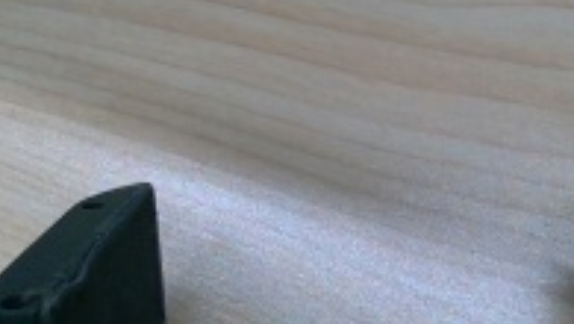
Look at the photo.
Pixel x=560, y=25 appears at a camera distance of 13.2cm.
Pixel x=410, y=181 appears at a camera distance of 11.5cm.
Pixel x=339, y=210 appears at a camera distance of 11.2cm.
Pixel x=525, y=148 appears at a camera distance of 11.7cm.
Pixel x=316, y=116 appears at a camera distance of 12.3cm.
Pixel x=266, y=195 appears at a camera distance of 11.5cm.
